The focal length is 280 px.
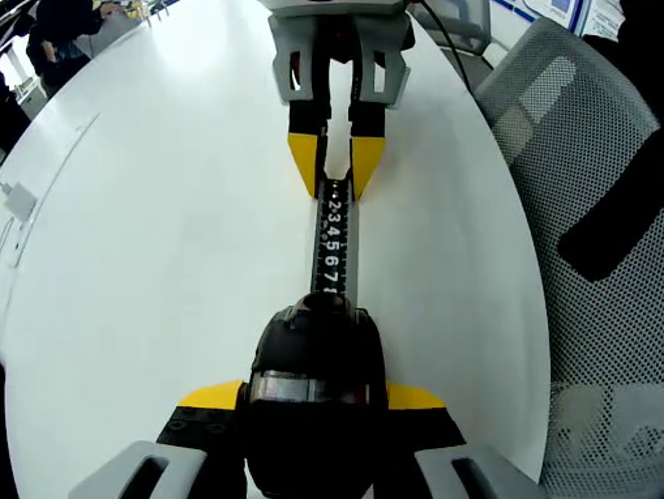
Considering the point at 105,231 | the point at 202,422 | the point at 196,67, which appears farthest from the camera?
the point at 196,67

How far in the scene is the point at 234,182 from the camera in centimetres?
21.9

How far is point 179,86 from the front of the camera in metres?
0.307

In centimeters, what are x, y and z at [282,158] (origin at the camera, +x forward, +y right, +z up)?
(22.8, -4.3, 7.9)

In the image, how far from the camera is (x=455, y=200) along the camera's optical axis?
0.211 m

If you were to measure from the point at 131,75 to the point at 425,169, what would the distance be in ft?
1.956

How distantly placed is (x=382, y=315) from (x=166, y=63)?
22.14 inches

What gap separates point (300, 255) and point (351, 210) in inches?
1.93

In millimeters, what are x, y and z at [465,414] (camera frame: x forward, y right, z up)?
(142, 89, -107)

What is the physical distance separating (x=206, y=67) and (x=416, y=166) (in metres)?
0.356

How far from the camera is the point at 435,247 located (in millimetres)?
193

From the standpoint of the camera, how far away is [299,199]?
21.1 centimetres

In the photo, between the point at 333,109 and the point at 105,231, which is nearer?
the point at 105,231

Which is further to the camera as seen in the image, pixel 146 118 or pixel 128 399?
pixel 146 118

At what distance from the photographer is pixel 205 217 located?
0.669ft

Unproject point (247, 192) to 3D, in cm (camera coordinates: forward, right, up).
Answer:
(21.4, -6.9, 4.7)

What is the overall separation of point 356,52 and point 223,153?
0.493 ft

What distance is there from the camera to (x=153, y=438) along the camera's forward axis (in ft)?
0.413

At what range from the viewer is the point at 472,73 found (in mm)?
1273

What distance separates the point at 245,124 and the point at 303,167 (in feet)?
0.372

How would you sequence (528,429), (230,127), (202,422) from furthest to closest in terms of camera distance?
(230,127)
(528,429)
(202,422)

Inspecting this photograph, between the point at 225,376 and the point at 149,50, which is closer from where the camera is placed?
the point at 225,376

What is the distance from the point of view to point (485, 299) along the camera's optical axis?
175mm
